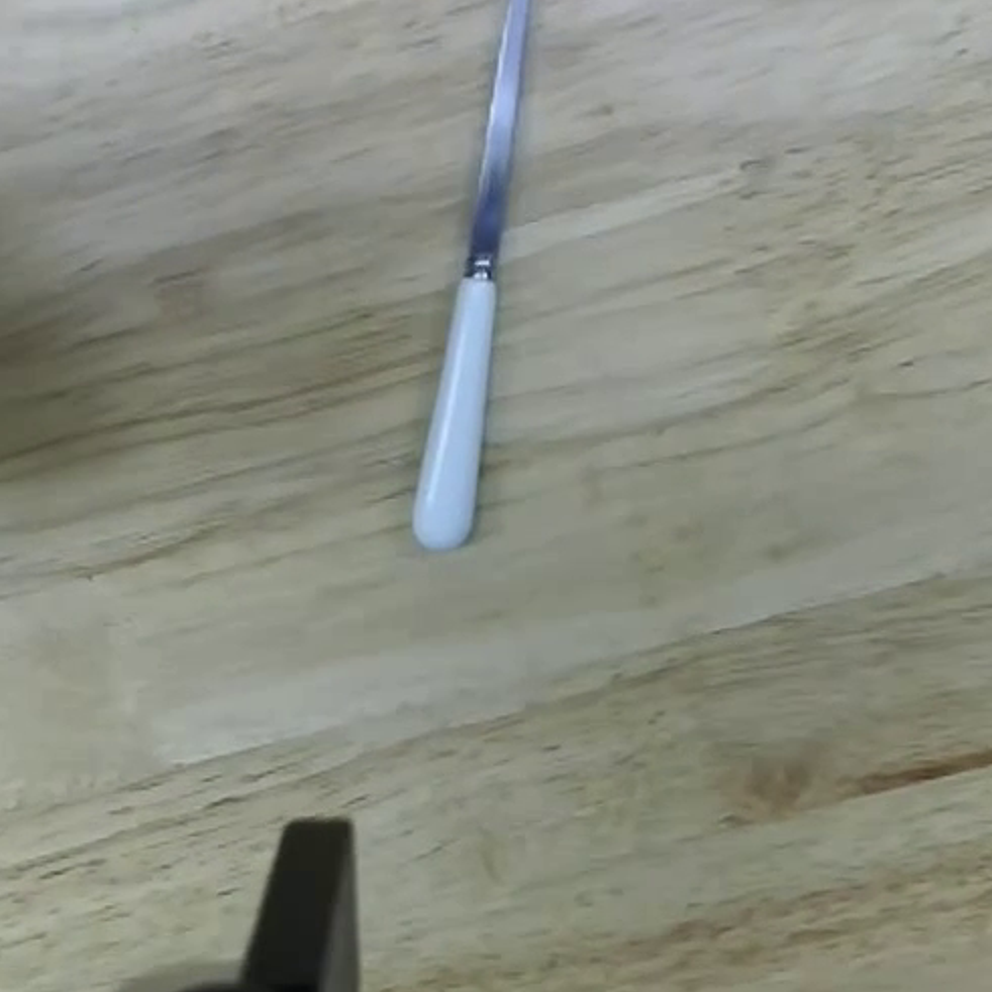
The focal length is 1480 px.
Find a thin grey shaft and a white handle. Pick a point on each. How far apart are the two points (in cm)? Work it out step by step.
Thin grey shaft: pixel (481, 255), depth ~ 32.1 cm
White handle: pixel (445, 498), depth ~ 33.5 cm
Difference across the image ~ 5.1 cm
Depth difference = 33.5 - 32.1 = 1.4 cm
Straight-line distance = sqrt(difference across the image**2 + depth difference**2) = sqrt(5.1**2 + 1.4**2) = 5.3 cm
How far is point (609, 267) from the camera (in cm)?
32.6
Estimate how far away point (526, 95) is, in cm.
31.4
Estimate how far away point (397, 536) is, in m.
0.345
